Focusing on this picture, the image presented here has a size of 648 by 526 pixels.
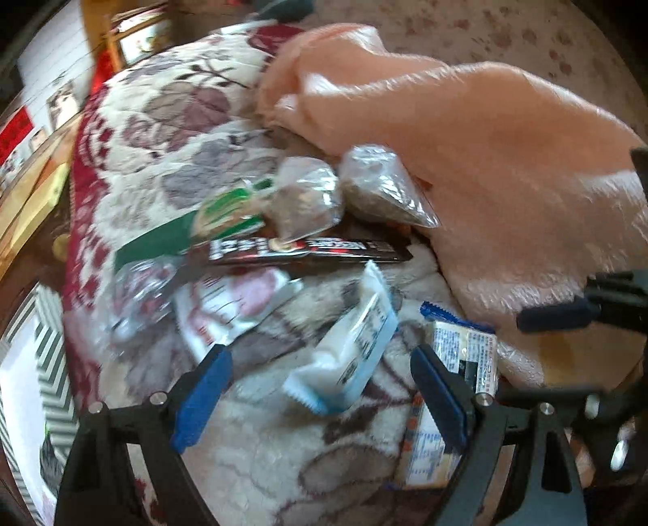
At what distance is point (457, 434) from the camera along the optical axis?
61mm

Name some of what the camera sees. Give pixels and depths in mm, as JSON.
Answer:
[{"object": "blue-edged cracker packet", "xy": [465, 356], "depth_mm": 131}, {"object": "floral blanket", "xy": [170, 134], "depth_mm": 273}, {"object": "peach fleece blanket", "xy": [486, 146], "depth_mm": 150}, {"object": "dark brown bar", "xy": [308, 251], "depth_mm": 147}, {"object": "green packet", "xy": [210, 223], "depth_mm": 150}]

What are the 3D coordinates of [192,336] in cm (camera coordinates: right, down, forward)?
(-7.6, 3.4, 13.2)

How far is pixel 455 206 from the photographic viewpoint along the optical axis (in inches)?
7.30

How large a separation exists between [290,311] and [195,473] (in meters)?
0.13

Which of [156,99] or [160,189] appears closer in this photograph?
[160,189]

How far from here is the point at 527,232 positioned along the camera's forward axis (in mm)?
140

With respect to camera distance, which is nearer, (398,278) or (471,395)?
(471,395)

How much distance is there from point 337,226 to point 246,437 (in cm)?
16.5

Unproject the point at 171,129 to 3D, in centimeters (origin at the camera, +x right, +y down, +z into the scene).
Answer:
(-22.0, -22.3, 27.1)

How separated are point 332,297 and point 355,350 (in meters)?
0.04

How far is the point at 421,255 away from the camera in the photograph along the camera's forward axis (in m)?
0.19

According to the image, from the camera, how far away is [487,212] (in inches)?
6.55

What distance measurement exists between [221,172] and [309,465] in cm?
26.6

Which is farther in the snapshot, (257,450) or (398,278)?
(398,278)

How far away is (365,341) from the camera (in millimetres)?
123

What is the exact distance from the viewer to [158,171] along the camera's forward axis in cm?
22.6

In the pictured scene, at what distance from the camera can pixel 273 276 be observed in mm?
138
